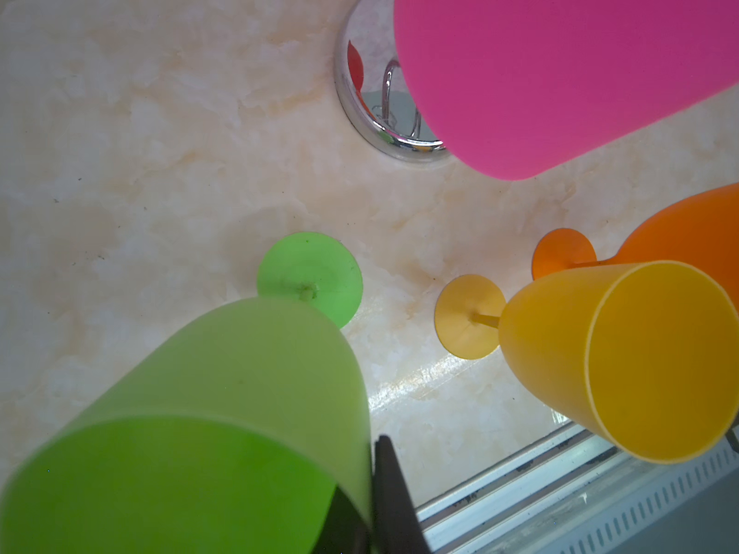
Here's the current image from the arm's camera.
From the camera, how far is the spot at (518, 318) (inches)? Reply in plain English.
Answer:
The camera sees the spot at (518, 318) at a depth of 6.9 in.
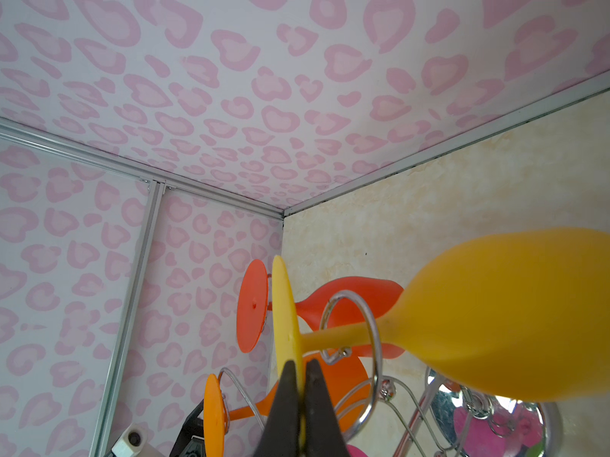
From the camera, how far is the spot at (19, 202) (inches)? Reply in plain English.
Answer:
The camera sees the spot at (19, 202) at a depth of 21.6 in.
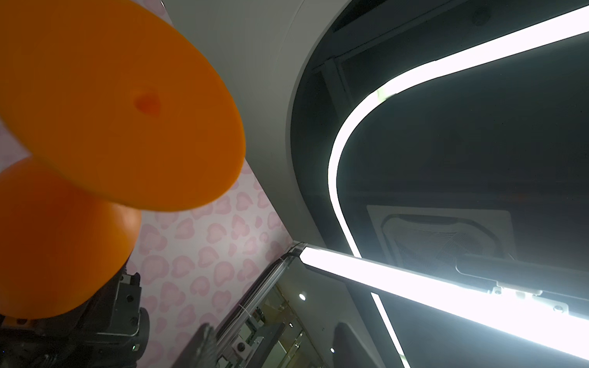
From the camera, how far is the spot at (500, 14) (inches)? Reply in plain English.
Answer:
The camera sees the spot at (500, 14) at a depth of 67.3 in.
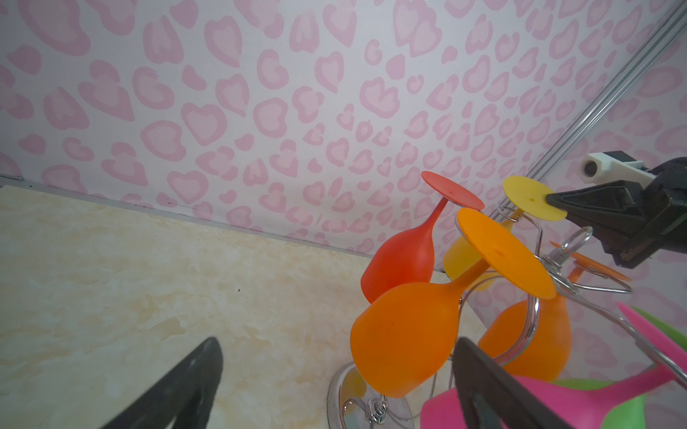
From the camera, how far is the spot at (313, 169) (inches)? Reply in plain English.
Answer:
The camera sees the spot at (313, 169) at a depth of 21.9 in.
